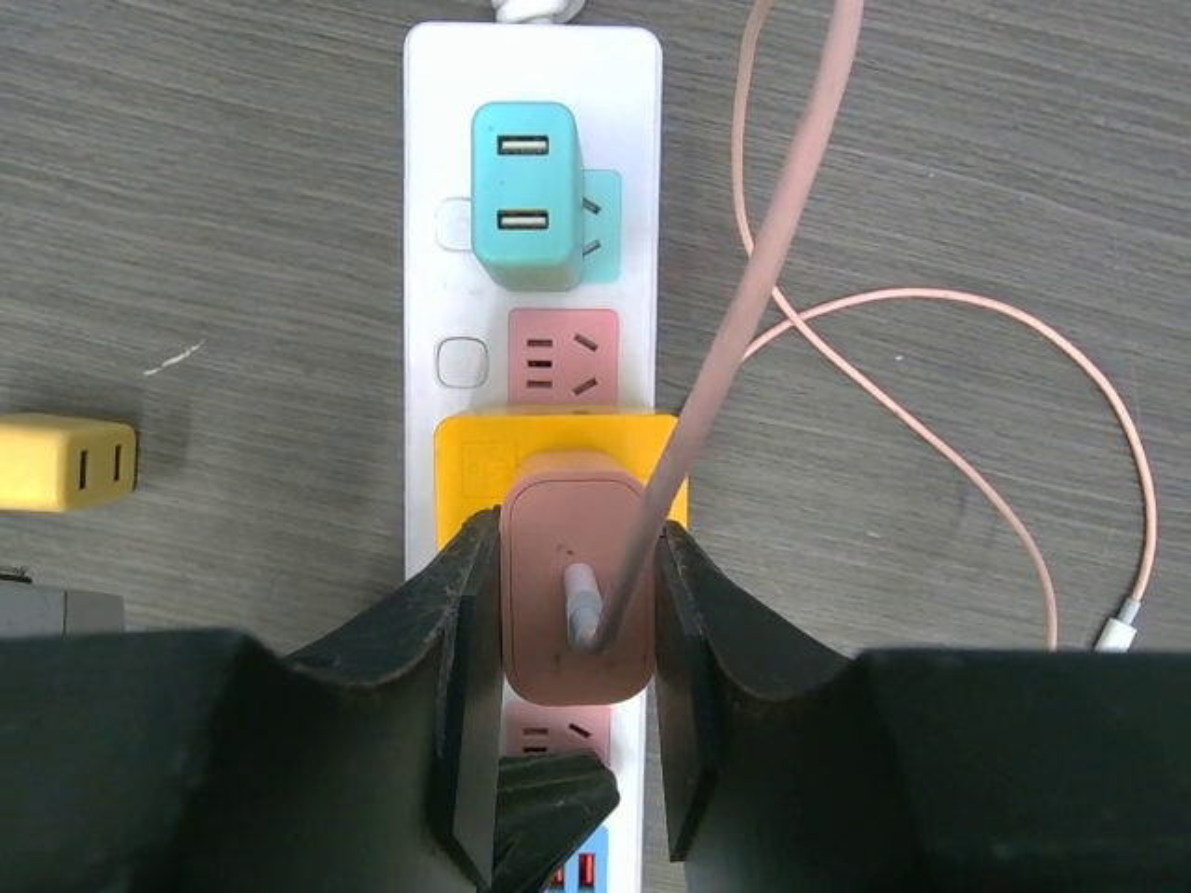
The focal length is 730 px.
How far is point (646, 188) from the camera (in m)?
0.221
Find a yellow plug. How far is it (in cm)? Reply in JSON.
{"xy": [64, 464], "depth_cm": 21.5}
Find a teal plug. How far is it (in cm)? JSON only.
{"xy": [527, 159], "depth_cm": 17.6}
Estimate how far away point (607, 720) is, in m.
0.235
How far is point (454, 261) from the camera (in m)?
0.220
